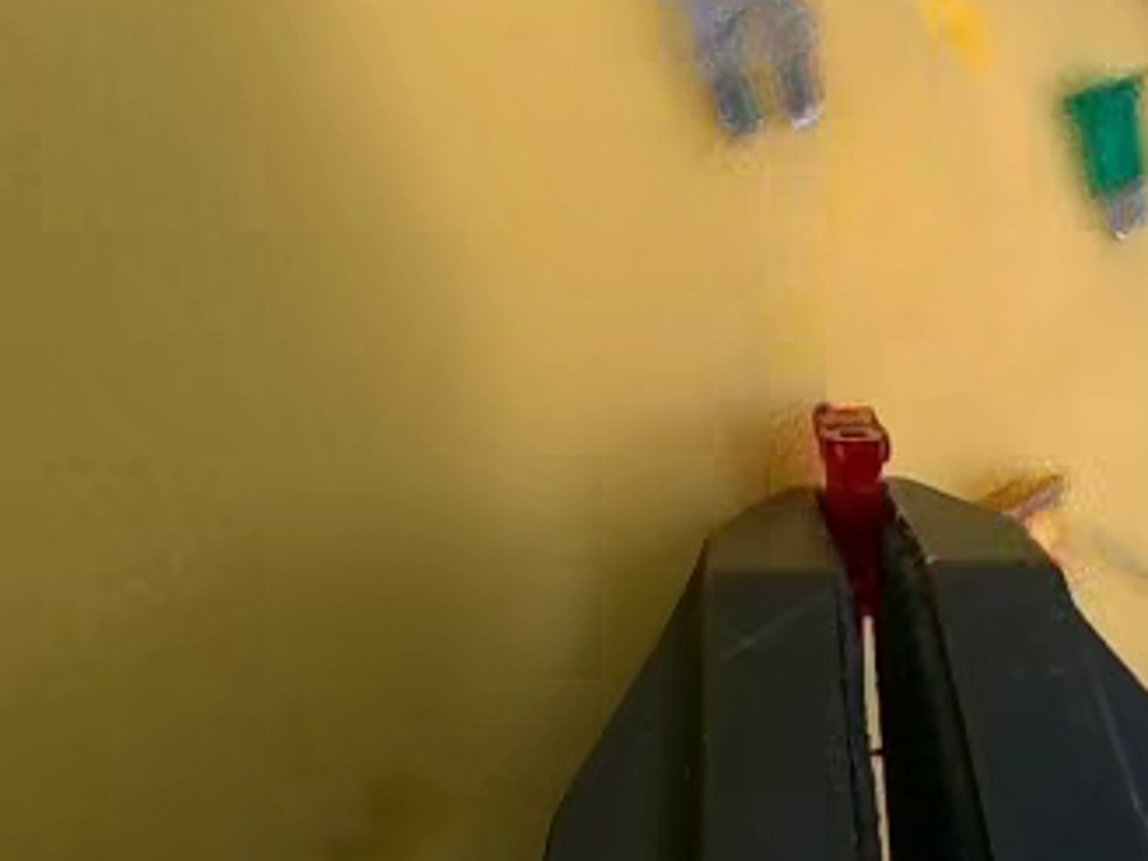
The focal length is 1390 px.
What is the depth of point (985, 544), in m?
0.082
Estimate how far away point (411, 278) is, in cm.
8.4
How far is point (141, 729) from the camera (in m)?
0.067
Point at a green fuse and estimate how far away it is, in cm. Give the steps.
Location: (1107, 110)
Opposite edges: (1103, 80), (1112, 230)
Span in pixels = sqrt((1112 - 1103)^2 + (230 - 80)^2) = 150 px
Actual span ≈ 1.8 cm
Depth = focal length * actual span / span in pixels = 1390 * 1.8 / 150 = 16.7 cm
